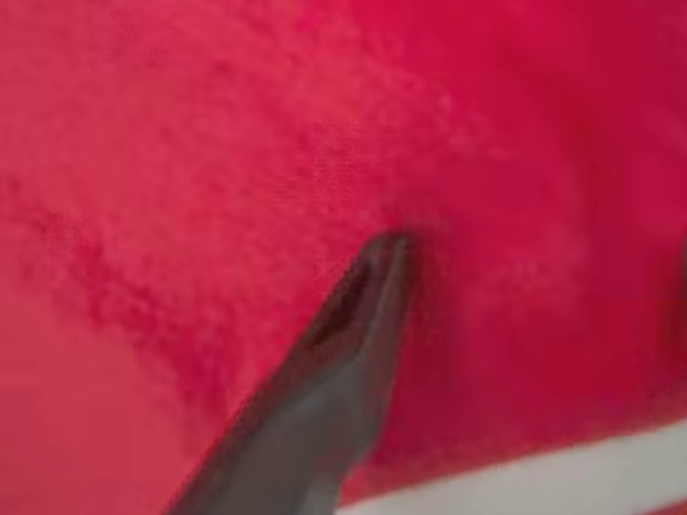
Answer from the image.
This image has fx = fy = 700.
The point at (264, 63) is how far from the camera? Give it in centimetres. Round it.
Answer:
About 10 centimetres
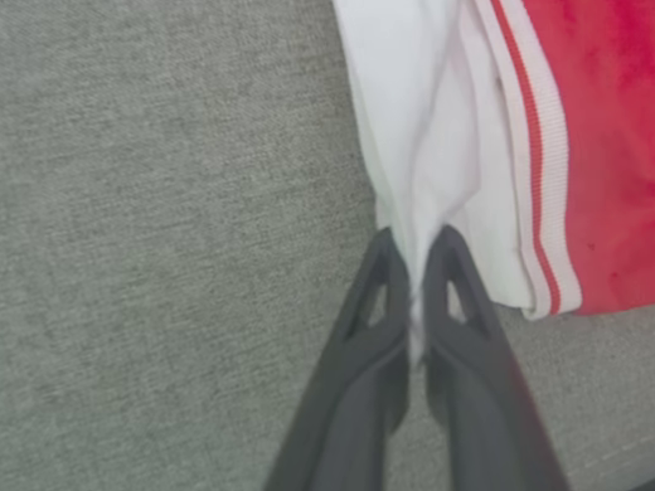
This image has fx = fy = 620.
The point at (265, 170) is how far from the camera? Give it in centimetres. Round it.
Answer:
About 16 centimetres
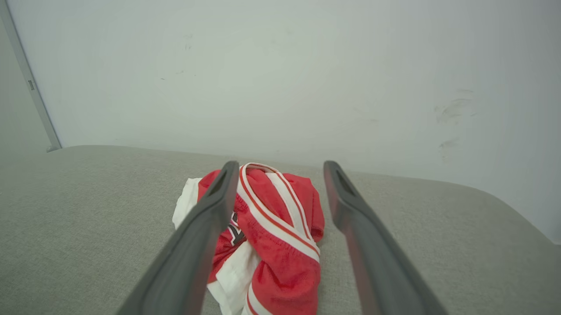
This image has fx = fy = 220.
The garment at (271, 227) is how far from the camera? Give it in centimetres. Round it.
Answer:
About 20 centimetres
